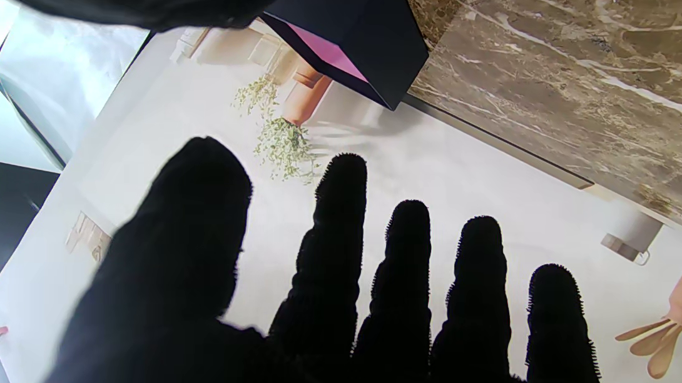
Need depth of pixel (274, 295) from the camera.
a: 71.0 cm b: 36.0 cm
a
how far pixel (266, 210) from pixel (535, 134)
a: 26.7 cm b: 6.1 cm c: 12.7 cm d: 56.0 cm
d
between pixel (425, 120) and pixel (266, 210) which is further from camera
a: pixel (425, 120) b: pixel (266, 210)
b
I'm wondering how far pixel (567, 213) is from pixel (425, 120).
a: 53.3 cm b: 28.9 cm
b
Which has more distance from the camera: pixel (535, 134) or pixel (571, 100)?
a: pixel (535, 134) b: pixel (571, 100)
a
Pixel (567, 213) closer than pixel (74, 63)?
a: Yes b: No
a
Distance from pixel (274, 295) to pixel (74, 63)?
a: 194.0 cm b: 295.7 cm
a
